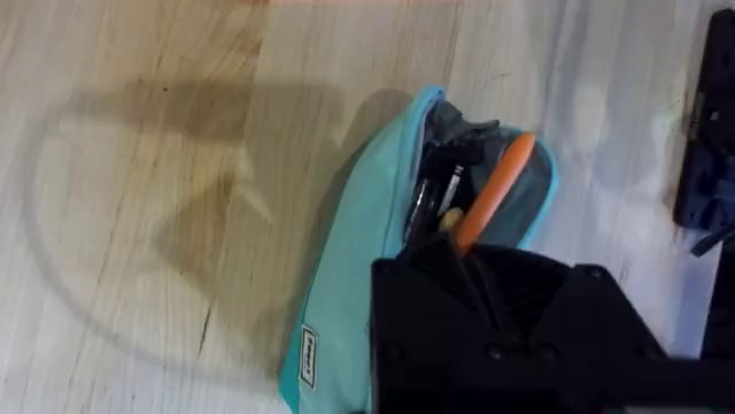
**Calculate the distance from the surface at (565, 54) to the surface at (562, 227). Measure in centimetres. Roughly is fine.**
14 centimetres

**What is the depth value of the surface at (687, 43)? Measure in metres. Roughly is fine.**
0.38 metres

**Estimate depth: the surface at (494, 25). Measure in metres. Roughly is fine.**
0.32 metres

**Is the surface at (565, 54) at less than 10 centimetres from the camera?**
no

